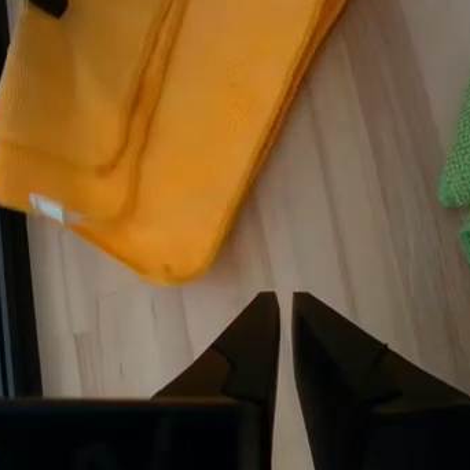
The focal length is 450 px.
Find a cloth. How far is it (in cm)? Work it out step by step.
Location: (149, 80)
Endpoints: (18, 20), (269, 144)
Apparent size = √((269 − 18)² + (144 − 20)²) = 280 px
Real size ≈ 14.1 cm
Depth = focal length × real size / apparent size = 450 × 14.1 / 280 = 22.7 cm
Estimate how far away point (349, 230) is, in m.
0.20
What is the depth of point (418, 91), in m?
0.19
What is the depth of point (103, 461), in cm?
3.5
